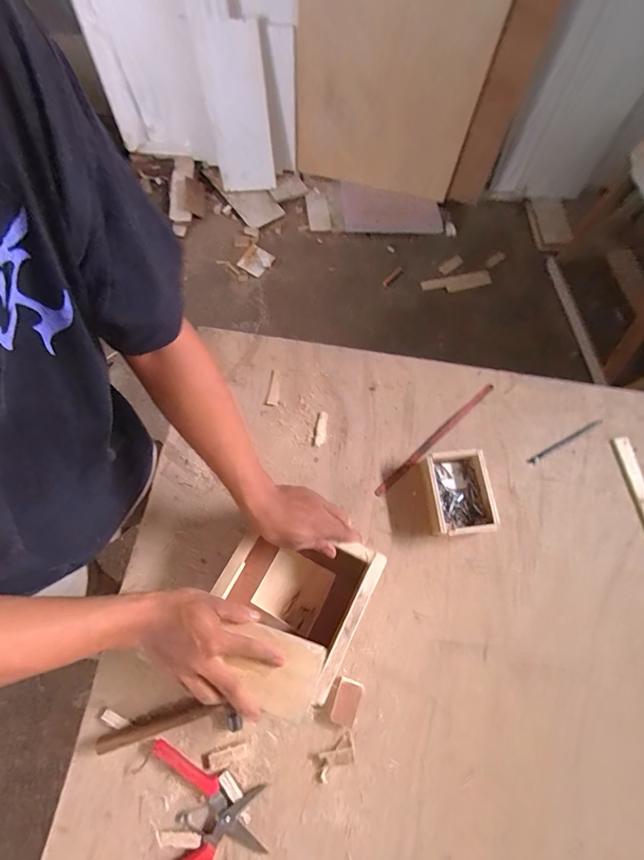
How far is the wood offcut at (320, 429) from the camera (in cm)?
66.5
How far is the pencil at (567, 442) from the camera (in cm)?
67.2
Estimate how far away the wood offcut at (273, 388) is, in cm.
68.7
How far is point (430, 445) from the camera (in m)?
0.66
